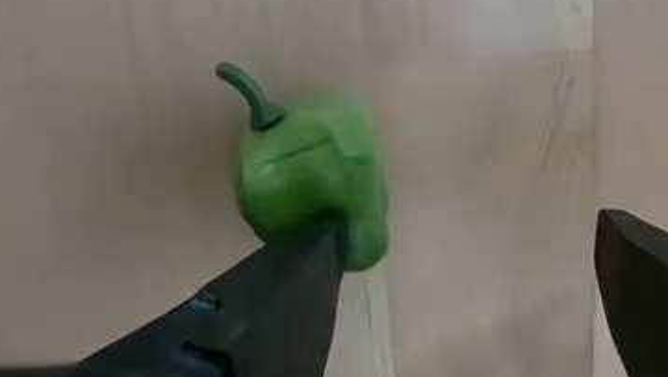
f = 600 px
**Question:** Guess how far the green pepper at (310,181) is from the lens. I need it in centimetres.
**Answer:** About 10.2 cm

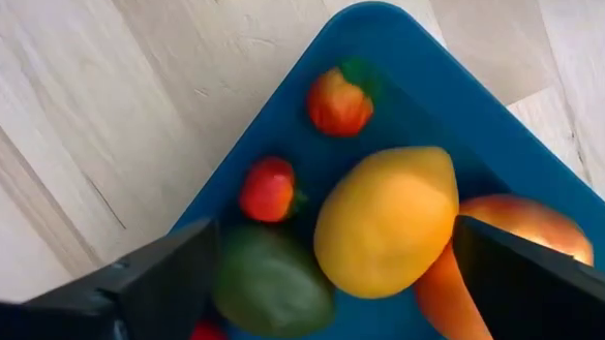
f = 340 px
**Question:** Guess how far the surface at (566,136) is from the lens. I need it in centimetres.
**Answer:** About 17.6 cm

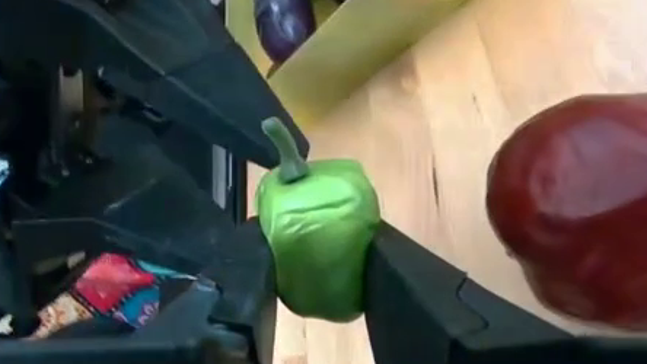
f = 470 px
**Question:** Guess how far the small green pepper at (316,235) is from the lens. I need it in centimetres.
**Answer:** About 8.7 cm

